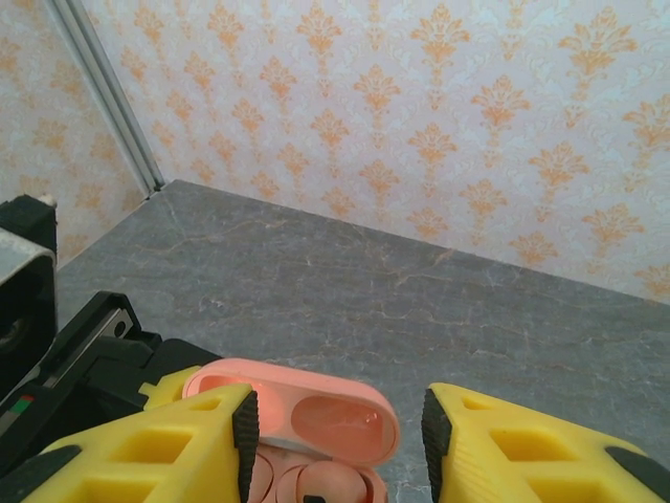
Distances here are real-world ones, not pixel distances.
Length of the straight line joining the spot at x=372, y=408 and the spot at x=267, y=402? The straight-line distance between the spot at x=372, y=408 and the spot at x=267, y=402 is 3.2 centimetres.
What is the Euclidean distance between the spot at x=324, y=419 and the spot at x=349, y=348? Taking depth into account, the spot at x=324, y=419 and the spot at x=349, y=348 are 38.2 centimetres apart.
Give the depth of the spot at x=267, y=402 relative to the camera. The range from the camera to the spot at x=267, y=402 is 11.8 centimetres.
does the spot at x=216, y=284 sit closer to the lens than the spot at x=349, y=348 does
Yes or no? No.
Tell me how far it is between the spot at x=216, y=284 and the spot at x=228, y=226. The actual distance between the spot at x=216, y=284 and the spot at x=228, y=226 is close to 12.9 centimetres.
